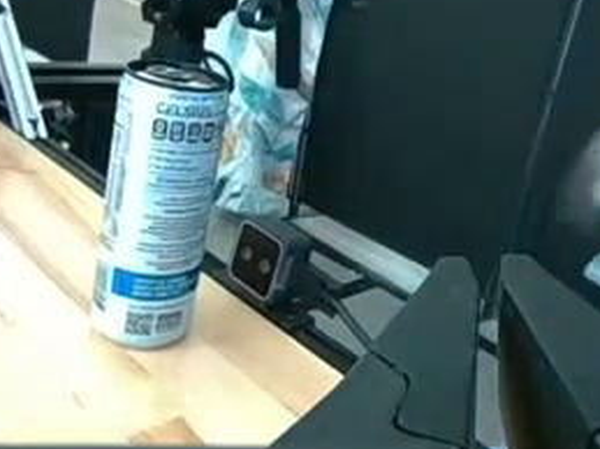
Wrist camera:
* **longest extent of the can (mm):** 164
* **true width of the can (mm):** 57
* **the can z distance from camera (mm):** 391
